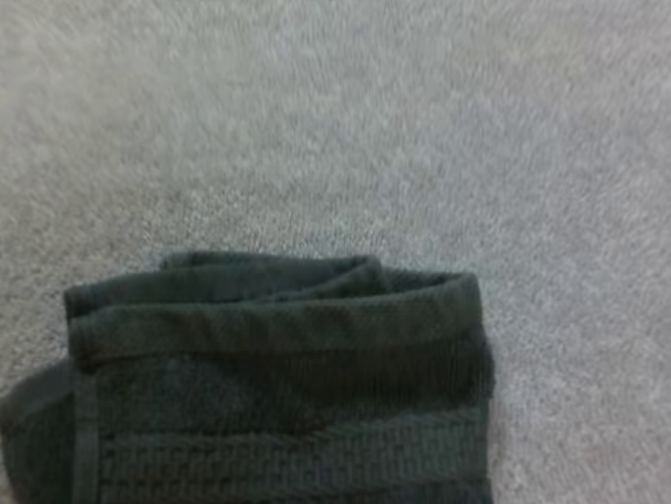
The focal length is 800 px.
Question: Is the camera more than 0.58 m away from pixel x=210, y=327?
Answer: No

Question: Distance of pixel x=442, y=103 from the lens?
Answer: 0.282 m

Question: Let me know whether pixel x=102, y=372 is farther from the camera than 0.5 m.
Answer: No

Question: Pixel x=607, y=376 — depth?
Answer: 0.268 m

Question: For this image, determine the depth of pixel x=520, y=458.
Answer: 0.265 m

Question: Find the distance between pixel x=120, y=203 and the camera.
Answer: 0.279 m

